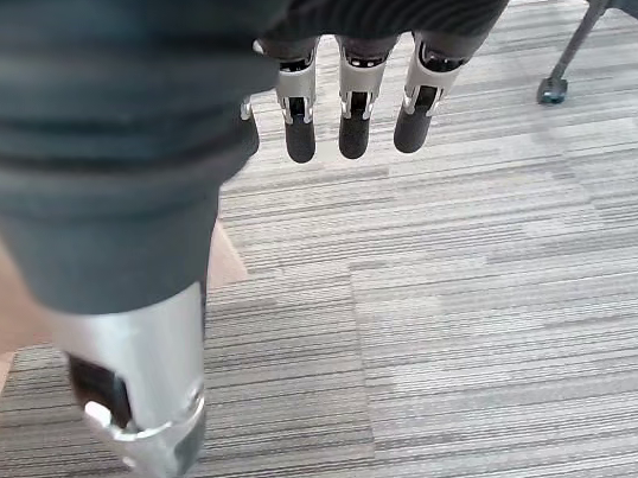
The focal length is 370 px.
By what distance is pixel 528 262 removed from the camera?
582mm

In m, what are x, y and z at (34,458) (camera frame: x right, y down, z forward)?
(-0.387, 0.300, 0.460)

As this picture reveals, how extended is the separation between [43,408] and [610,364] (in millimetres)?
773

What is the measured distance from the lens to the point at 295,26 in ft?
0.286

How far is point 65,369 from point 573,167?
86.3cm

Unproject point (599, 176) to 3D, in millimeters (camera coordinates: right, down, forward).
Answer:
(447, -99, 652)

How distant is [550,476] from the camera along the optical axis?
1.480 ft

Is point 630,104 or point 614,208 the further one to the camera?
point 630,104

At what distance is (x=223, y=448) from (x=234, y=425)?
0.031 m

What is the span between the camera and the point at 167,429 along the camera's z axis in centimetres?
7.1

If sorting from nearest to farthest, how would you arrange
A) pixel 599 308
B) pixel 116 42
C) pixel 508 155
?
pixel 116 42 < pixel 599 308 < pixel 508 155

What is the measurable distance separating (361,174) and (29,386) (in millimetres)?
626

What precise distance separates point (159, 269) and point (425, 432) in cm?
50.3

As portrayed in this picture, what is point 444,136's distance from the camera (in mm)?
709

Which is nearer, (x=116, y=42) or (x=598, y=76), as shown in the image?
(x=116, y=42)

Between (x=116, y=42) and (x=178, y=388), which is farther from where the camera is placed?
(x=178, y=388)

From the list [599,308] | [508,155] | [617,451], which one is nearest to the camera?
[617,451]

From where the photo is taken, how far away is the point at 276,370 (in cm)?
51.2

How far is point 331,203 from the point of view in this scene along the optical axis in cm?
64.9

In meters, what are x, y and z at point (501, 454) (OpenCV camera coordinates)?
(0.218, 0.261, 0.462)

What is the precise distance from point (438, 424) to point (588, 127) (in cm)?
57.3

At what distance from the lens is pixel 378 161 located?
68.9 cm

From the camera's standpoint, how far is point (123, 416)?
0.066m
